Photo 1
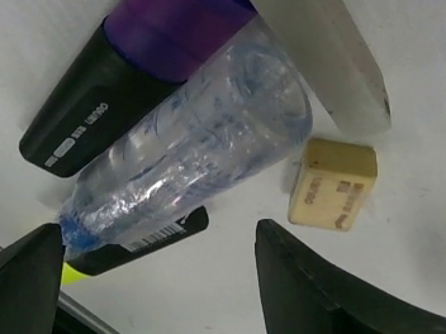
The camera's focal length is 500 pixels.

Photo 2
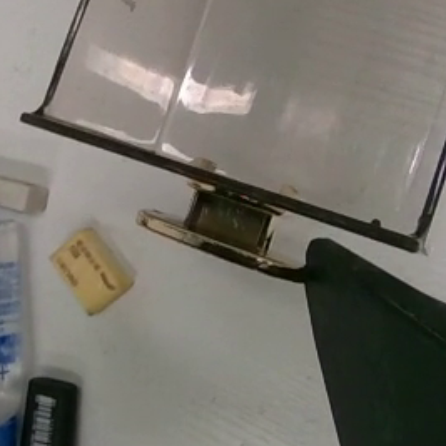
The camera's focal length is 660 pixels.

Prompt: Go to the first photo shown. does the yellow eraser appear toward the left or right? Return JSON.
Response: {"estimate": "right"}

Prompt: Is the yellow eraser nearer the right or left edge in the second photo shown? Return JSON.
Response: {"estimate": "left"}

